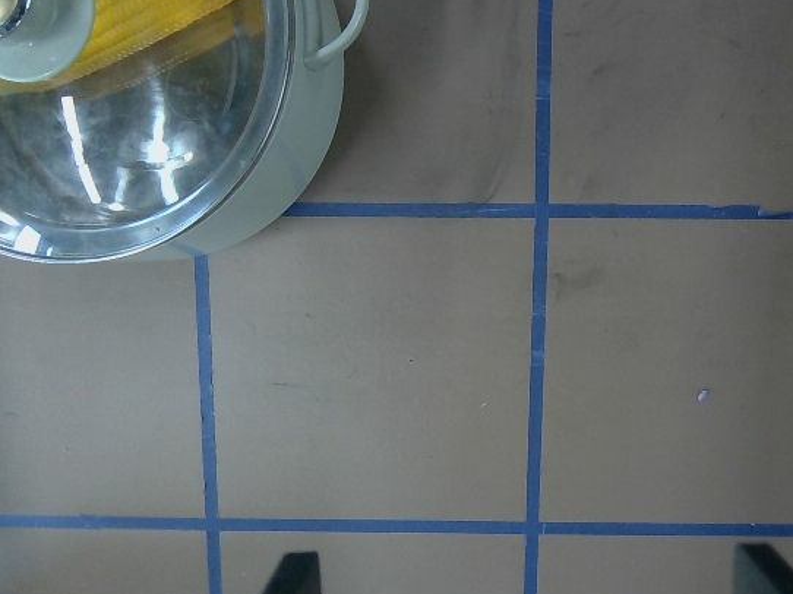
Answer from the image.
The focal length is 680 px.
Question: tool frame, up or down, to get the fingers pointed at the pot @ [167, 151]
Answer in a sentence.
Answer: In the end effector's frame, the vertical direction toward the pot @ [167, 151] is up.

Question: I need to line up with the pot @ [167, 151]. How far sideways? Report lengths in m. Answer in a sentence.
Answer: Seen from the wrist camera, the pot is offset from the fingertips by 0.206 meters left.

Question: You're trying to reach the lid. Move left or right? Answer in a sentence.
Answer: To center on the lid, the arm must translate left.

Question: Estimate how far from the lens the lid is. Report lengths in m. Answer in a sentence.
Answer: The lid lies at roughly 0.419 meters from the camera.

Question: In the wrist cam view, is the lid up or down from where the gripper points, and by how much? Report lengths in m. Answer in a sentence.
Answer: In the eye-in-hand camera, the up/down gap between the gripper's aim and the lid is 0.193 meters up.

